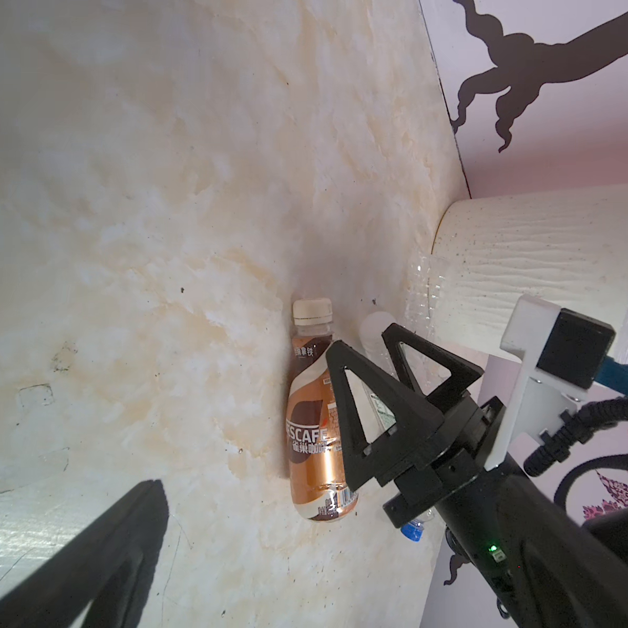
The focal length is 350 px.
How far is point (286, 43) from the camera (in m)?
0.259
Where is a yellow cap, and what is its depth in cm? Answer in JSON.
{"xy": [311, 311], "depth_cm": 29.4}
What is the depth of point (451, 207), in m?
0.539
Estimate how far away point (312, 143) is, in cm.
29.3
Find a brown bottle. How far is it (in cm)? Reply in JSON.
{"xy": [325, 497], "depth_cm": 28.1}
